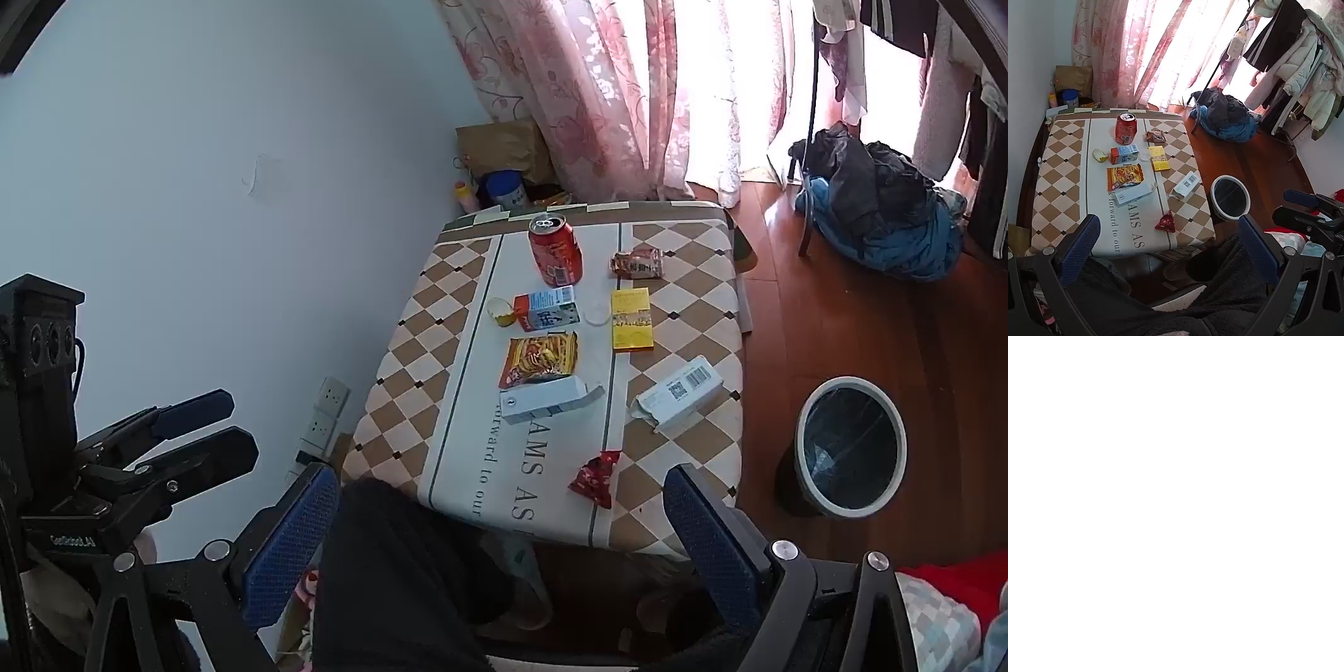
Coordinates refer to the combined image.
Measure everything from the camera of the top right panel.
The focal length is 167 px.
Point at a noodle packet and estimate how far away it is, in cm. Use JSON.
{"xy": [1125, 177], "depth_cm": 50.6}
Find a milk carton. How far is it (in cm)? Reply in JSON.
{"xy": [1123, 154], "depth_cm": 50.5}
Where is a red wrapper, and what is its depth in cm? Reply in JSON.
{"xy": [1165, 222], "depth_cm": 44.5}
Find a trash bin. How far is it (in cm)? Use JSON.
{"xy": [1230, 197], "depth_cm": 94.2}
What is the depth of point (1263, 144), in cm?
165.3
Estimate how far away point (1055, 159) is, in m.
0.47
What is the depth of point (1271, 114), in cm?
120.2
